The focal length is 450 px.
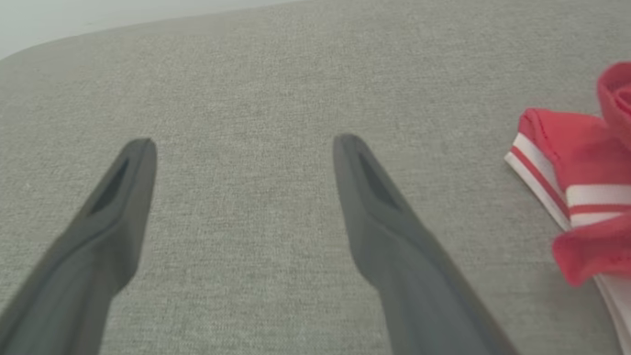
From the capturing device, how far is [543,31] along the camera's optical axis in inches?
12.31

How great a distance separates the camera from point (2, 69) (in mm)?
422

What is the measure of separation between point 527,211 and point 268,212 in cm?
11.8

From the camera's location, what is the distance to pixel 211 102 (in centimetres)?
30.1

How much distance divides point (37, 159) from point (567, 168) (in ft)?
0.99

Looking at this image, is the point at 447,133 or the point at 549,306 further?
the point at 447,133

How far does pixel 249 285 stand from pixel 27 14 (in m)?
0.70

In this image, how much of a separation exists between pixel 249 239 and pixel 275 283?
0.03 m

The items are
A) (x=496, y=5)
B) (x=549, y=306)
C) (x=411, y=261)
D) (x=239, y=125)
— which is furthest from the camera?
(x=496, y=5)

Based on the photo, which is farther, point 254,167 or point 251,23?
point 251,23

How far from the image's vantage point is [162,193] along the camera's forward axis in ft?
0.80

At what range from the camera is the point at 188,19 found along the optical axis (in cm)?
44.7

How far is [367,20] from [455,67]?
10.7 centimetres

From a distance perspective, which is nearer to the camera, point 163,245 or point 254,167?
point 163,245

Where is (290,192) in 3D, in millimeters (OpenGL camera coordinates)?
(-13, -7, -233)

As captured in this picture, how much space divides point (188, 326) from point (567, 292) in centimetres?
15.0

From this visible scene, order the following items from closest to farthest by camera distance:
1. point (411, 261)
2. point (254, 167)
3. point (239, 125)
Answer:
point (411, 261) → point (254, 167) → point (239, 125)

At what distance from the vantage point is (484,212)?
0.698 feet

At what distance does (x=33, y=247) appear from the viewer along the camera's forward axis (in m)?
0.23

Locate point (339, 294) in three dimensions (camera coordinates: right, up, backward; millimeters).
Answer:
(10, -48, -194)

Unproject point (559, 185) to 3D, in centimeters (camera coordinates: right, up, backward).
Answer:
(10.6, -0.3, -20.7)

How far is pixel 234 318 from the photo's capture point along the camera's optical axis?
0.628ft

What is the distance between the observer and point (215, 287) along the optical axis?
0.20m
